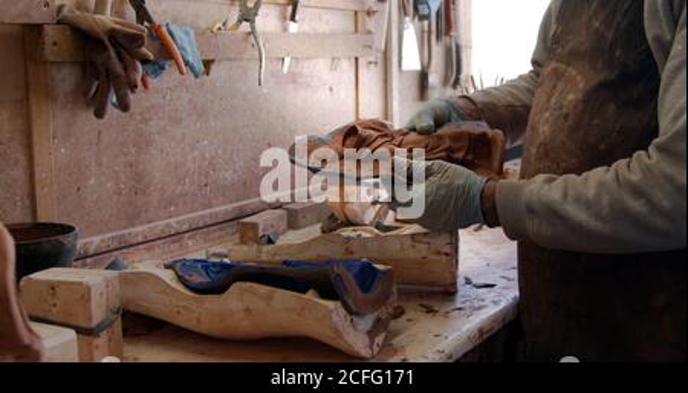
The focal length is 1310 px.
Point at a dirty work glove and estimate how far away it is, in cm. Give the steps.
Location: (109, 57)
Edges: (94, 14), (127, 110)
Size in pixels = sqrt((127 - 94)**2 + (110 - 14)**2) = 102 px
Actual size ~ 21.6 cm
Depth = focal length * actual size / size in pixels = 1310 * 21.6 / 102 = 277.4 cm
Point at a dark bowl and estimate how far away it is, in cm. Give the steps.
Location: (43, 246)
Edges: (16, 250), (77, 242)
Size in pixels = sqrt((77 - 16)**2 + (250 - 242)**2) = 62 px
Actual size ~ 11.7 cm
Depth = focal length * actual size / size in pixels = 1310 * 11.7 / 62 = 247.2 cm
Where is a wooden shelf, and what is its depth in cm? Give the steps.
Location: (219, 46)
Edges: (35, 46), (372, 46)
Size in pixels = 372 - 35 = 337 px
Actual size ~ 81.9 cm
Depth = focal length * actual size / size in pixels = 1310 * 81.9 / 337 = 318.4 cm
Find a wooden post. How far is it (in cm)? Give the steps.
Location: (40, 127)
Edges: (32, 26), (48, 220)
Size in pixels = sqrt((48 - 32)**2 + (220 - 26)**2) = 195 px
Actual size ~ 41.6 cm
Depth = focal length * actual size / size in pixels = 1310 * 41.6 / 195 = 279.5 cm
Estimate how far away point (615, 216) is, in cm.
209.4
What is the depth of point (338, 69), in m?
3.725
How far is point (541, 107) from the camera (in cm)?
243.6
